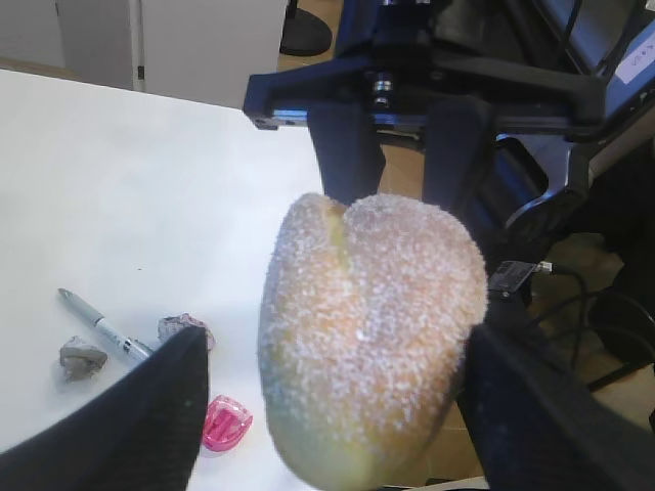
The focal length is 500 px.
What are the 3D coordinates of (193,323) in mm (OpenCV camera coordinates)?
(-125, 88, 469)

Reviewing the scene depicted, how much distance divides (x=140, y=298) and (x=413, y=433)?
1.436 ft

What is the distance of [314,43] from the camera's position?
2229mm

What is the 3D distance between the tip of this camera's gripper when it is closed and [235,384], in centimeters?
36.1

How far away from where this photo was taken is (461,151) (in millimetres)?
174

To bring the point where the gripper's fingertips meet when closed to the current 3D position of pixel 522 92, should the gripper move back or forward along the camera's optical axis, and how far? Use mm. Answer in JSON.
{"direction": "forward", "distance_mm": 49}

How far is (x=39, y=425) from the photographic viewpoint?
398 mm

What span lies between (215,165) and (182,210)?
0.089 meters

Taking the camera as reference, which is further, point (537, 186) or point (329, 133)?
point (537, 186)

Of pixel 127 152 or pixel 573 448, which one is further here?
pixel 127 152

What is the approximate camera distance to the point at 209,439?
403mm

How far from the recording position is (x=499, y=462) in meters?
0.098

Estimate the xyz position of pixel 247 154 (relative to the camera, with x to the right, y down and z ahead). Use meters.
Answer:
(-0.107, -0.098, 0.666)

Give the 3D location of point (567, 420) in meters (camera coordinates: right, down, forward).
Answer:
(0.037, 0.030, 0.078)

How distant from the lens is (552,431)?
0.078 m

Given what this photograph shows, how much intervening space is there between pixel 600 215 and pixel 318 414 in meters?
1.272

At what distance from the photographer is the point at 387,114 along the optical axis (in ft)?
0.632

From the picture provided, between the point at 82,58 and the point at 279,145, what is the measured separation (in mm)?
1348

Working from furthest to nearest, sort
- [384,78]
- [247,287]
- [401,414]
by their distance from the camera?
[247,287] → [384,78] → [401,414]

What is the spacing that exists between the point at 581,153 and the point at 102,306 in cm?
45.3

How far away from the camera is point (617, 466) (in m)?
0.066

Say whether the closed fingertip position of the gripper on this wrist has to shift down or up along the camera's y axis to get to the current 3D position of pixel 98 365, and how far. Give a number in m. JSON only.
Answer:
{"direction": "down", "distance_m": 0.084}

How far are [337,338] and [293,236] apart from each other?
3.0 cm

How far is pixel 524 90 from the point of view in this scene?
16.9 centimetres

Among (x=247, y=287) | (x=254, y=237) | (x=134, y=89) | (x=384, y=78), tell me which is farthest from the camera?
(x=134, y=89)

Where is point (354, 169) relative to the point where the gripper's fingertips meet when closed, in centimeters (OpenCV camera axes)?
(0.8, -5.5, 7.4)

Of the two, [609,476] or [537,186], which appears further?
[537,186]
